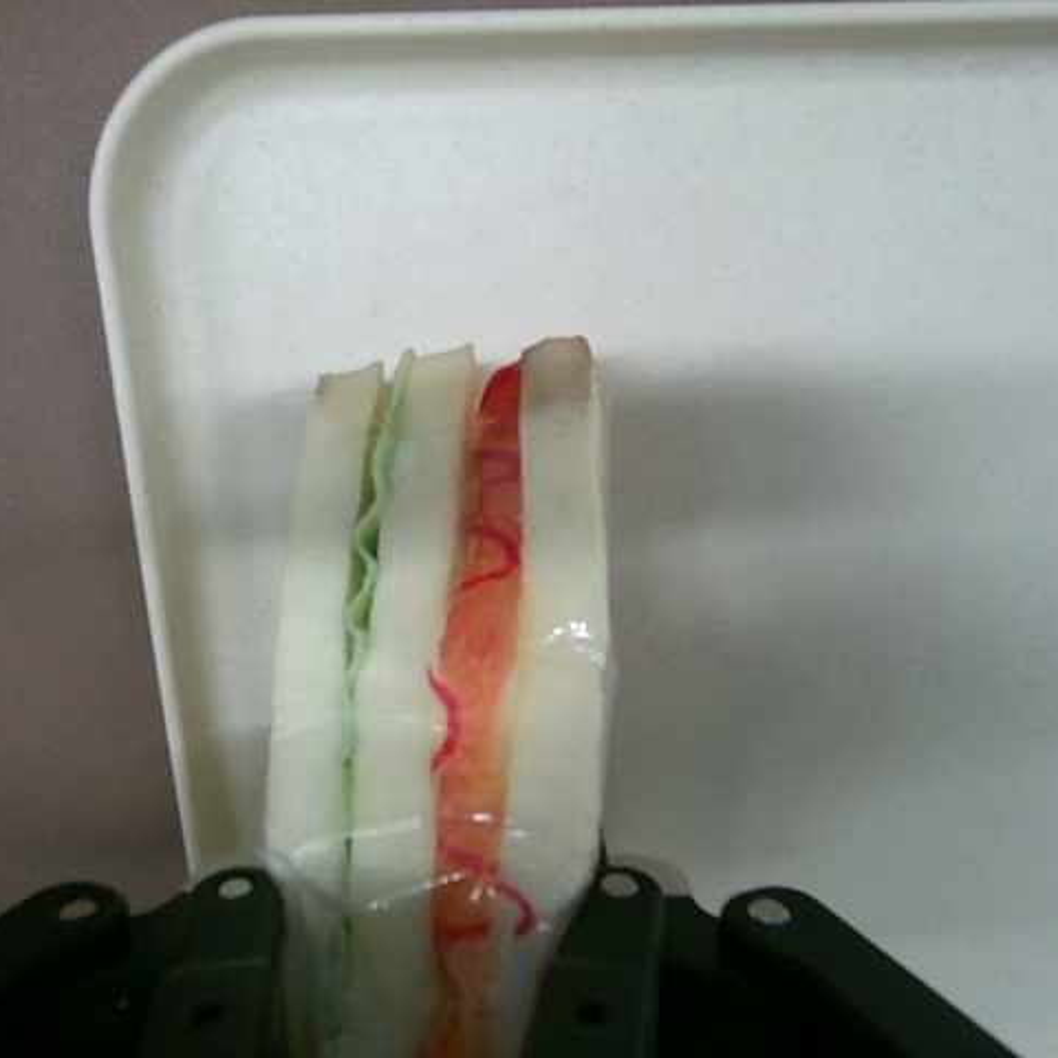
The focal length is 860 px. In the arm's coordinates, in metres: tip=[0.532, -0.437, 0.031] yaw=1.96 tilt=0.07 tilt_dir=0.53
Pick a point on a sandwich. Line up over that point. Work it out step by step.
Sandwich: pixel (439, 706)
Going straight down, the gripper lands at: (460, 814)
Error right in the picture ≈ 0.000 m
Error up in the picture ≈ 0.040 m
Picture right, in the arm's axes = (cos(yaw), sin(yaw)) = (cos(1.96), sin(1.96)) = (-0.379, 0.925)
Picture up, in the arm's axes = (-sin(yaw), cos(yaw)) = (-0.925, -0.379)
Move = error right · picture right + error up · picture up = 0.000 · (-0.379, 0.925) + 0.040 · (-0.925, -0.379) = (-0.037, -0.015) m
Goal = tip + move = (0.532, -0.437) + (-0.037, -0.015) = (0.495, -0.452) m
Length of the move = √((-0.037)² + (-0.015)²) = 0.040 m
Lined up before the move (within 0.02 m)? 0.040 ≥ 0.02, so no
